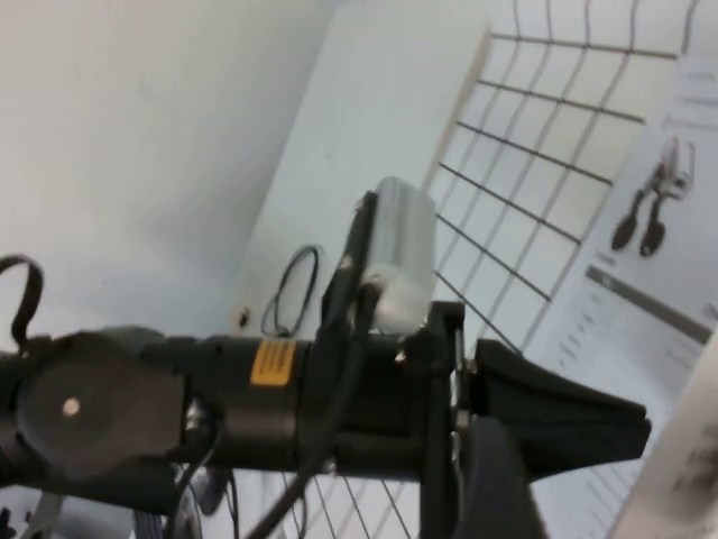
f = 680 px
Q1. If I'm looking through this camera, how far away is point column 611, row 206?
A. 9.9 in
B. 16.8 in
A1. B

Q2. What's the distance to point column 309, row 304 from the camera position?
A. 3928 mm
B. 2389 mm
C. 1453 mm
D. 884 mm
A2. D

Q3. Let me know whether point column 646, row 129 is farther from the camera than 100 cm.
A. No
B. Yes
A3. A

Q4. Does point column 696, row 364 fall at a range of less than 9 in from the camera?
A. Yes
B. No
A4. B

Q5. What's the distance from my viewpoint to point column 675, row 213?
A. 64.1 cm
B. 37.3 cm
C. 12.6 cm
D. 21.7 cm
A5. B

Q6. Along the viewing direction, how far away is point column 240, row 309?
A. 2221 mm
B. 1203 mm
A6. B

